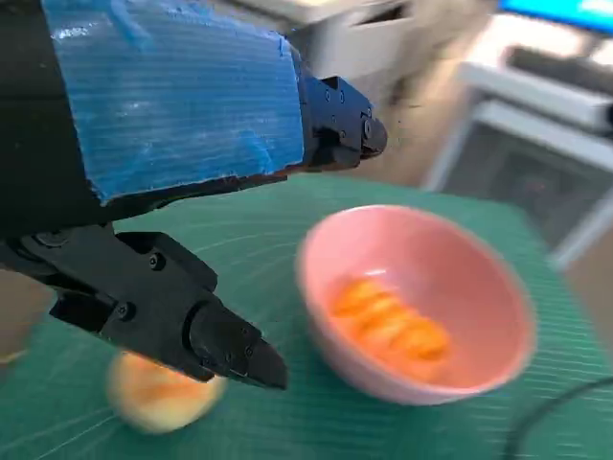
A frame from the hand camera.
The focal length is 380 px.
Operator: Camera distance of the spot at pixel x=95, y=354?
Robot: 31.9cm
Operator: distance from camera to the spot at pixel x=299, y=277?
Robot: 42.2cm
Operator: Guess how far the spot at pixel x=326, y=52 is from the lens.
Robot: 117.1cm
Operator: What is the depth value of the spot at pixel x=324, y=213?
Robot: 51.3cm
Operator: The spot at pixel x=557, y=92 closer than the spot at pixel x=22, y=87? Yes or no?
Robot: No
